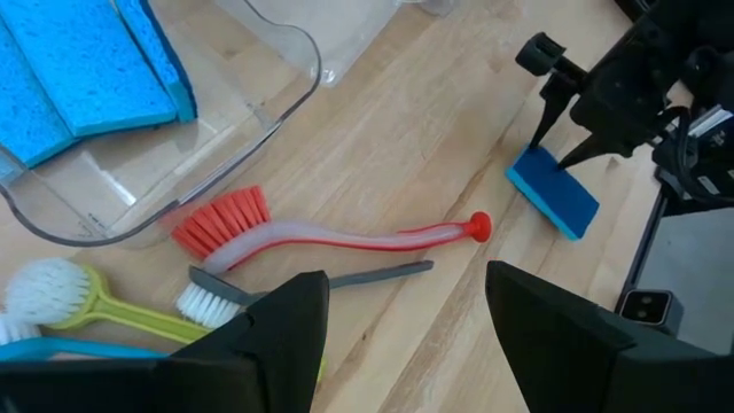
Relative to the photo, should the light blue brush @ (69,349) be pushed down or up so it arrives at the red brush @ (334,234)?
up
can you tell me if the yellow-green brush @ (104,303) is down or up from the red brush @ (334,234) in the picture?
down
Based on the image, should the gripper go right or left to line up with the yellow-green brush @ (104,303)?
left
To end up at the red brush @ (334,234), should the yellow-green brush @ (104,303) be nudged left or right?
right
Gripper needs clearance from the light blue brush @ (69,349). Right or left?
right
